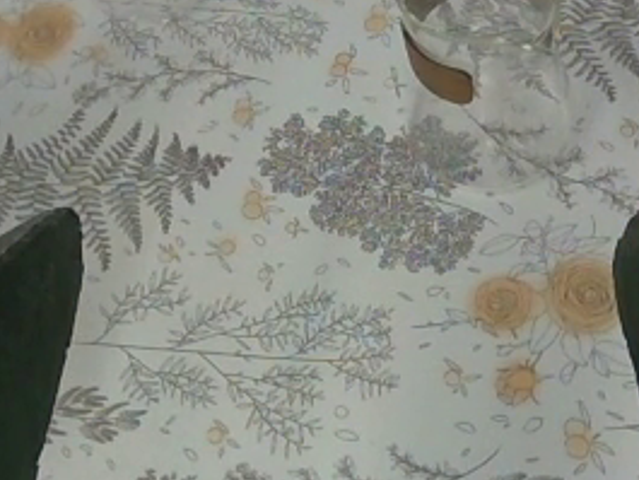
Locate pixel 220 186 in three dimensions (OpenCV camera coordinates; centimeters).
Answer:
(-5.4, -3.0, 52.2)

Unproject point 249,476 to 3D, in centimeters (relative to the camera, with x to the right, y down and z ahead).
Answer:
(-3.2, 10.9, 46.0)

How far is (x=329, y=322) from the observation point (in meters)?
0.48

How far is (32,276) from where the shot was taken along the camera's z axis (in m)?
0.13

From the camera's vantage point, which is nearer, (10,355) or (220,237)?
(10,355)

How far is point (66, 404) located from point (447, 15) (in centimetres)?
27.0

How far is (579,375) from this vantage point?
0.45 meters

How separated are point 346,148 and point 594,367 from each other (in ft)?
0.57

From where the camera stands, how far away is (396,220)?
0.49 meters

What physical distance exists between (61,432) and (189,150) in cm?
16.2

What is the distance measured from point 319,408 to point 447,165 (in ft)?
0.47

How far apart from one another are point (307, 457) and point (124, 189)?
0.18 metres

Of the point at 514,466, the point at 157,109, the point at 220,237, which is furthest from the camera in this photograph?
the point at 157,109

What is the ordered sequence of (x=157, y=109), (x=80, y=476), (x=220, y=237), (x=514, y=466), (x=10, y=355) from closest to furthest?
1. (x=10, y=355)
2. (x=514, y=466)
3. (x=80, y=476)
4. (x=220, y=237)
5. (x=157, y=109)

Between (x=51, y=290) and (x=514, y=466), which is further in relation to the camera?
(x=514, y=466)

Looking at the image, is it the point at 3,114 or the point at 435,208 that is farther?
the point at 3,114

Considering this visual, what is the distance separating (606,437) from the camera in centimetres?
43.4

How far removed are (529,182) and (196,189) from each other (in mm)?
180

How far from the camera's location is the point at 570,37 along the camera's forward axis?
0.51 metres

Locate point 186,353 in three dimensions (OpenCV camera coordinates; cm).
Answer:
(-6.6, 5.6, 49.0)

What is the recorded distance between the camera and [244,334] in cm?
48.8

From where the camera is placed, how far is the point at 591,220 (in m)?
0.47

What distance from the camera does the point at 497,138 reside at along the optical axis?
49.9cm
